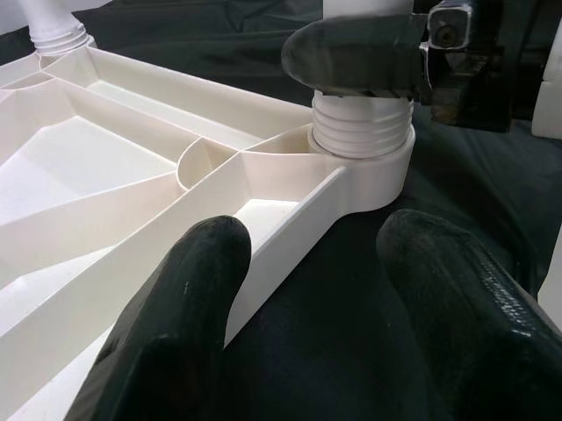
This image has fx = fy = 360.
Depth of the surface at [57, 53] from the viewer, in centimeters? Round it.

31 centimeters

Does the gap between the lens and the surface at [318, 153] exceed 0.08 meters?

Yes

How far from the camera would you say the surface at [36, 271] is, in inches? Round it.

7 inches

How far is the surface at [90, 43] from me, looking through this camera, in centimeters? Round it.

32 centimeters

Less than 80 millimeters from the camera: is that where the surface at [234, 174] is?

No

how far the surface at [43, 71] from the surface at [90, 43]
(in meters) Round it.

0.05 meters

